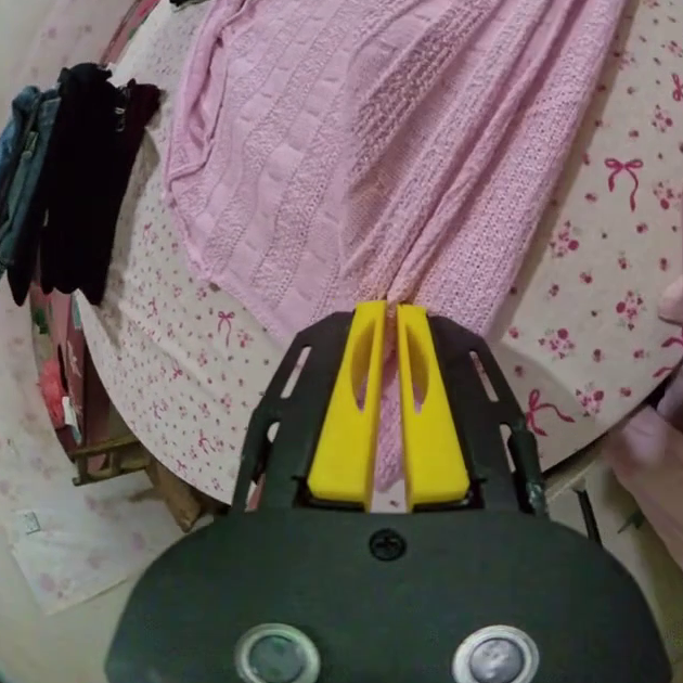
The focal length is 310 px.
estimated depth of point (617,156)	4.8 inches
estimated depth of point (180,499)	53.4 inches
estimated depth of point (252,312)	11.4 inches
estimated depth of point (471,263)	6.7 inches
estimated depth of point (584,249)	5.7 inches
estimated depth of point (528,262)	6.5 inches
